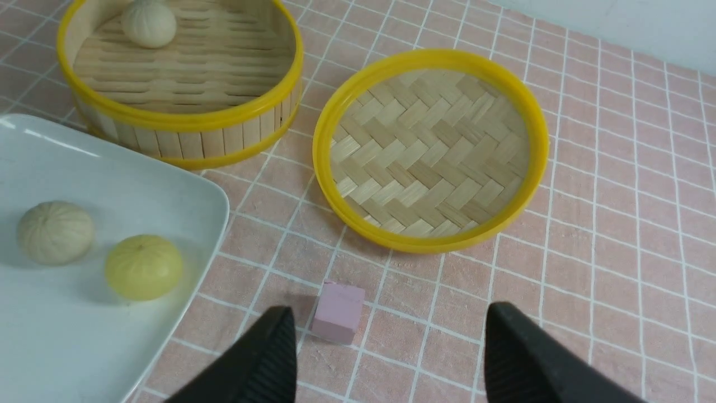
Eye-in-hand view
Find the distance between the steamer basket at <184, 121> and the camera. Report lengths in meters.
0.436
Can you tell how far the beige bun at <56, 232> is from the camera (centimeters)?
38.8
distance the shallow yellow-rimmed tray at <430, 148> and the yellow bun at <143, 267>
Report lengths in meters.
0.290
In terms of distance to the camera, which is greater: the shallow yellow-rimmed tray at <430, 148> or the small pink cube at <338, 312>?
shallow yellow-rimmed tray
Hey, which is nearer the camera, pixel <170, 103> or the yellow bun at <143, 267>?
yellow bun at <143, 267>
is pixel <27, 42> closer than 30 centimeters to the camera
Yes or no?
no
